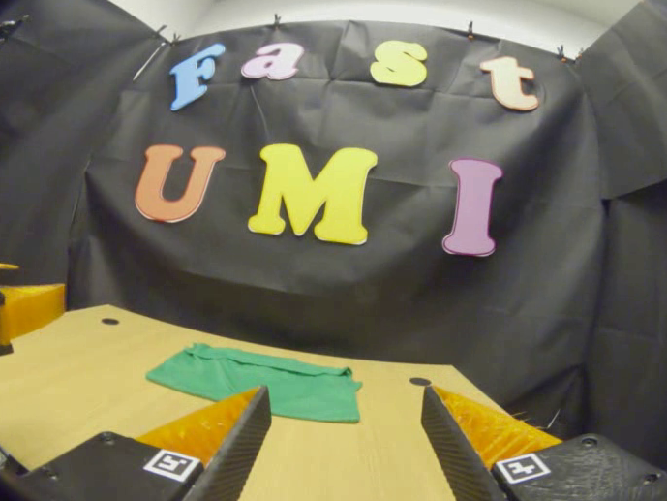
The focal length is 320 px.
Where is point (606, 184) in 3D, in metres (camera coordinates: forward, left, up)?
(0.686, -0.871, 0.249)

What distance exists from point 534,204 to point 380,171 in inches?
19.11

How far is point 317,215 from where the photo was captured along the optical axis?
2.897 feet

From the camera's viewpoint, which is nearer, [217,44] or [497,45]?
[497,45]

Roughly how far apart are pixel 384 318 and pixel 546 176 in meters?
0.71

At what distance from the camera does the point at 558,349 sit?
69.7 cm

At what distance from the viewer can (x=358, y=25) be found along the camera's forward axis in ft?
3.10

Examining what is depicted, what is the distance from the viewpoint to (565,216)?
0.75m

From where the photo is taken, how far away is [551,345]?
0.71 m

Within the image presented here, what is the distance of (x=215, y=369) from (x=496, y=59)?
1.44 metres

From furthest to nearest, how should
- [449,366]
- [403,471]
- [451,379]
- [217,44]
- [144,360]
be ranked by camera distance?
[217,44] → [449,366] → [451,379] → [144,360] → [403,471]

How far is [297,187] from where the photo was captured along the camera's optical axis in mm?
893

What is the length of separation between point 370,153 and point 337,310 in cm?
52.9

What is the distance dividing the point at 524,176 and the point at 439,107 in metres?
0.37

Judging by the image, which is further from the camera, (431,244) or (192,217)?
(192,217)

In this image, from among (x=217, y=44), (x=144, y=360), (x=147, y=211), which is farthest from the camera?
(x=217, y=44)

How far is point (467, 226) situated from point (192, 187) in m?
0.85

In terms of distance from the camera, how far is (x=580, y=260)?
28.27 inches

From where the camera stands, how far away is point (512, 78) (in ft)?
2.69

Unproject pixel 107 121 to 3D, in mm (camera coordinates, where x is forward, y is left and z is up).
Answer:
(912, 936, 599)

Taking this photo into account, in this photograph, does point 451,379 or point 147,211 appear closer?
point 451,379

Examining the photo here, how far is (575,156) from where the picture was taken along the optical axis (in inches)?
29.60

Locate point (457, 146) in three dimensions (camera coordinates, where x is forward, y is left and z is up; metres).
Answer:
(0.845, -0.373, 0.361)
